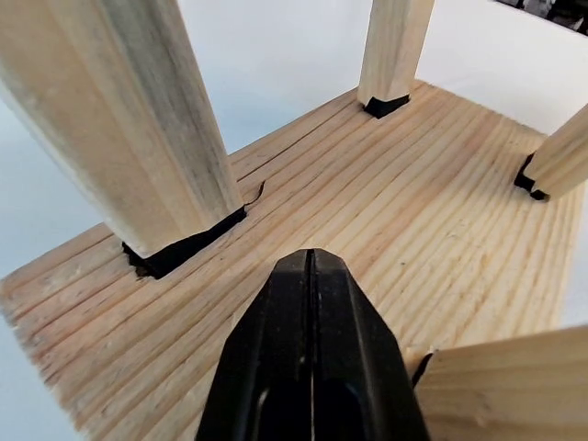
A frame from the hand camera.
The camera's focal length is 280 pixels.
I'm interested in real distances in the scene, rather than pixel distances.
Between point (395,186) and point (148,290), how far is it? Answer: 11.8 cm
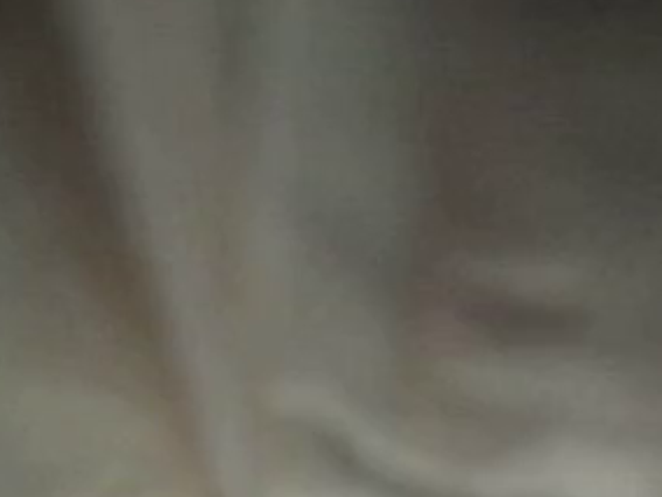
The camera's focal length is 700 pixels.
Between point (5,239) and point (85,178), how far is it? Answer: 1.0 cm
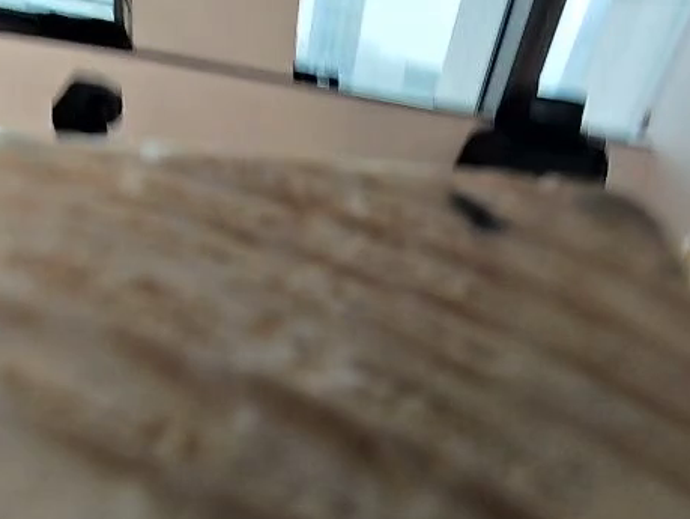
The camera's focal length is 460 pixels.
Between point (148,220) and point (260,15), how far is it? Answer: 151.9 cm
